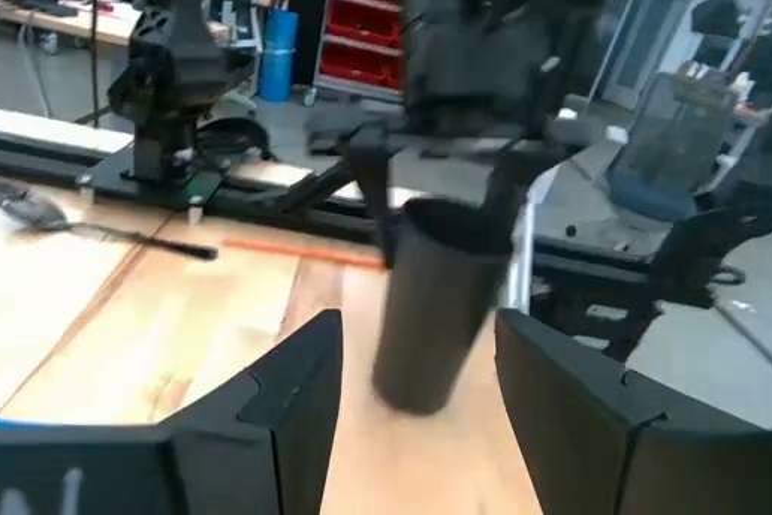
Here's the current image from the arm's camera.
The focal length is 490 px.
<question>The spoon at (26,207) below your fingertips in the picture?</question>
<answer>No.</answer>
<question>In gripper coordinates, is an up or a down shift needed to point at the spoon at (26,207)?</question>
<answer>Down.</answer>
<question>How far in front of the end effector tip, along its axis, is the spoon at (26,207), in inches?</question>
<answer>~11.9 in.</answer>
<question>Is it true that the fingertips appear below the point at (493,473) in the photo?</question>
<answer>No.</answer>
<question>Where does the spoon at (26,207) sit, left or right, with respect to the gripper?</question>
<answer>Left.</answer>
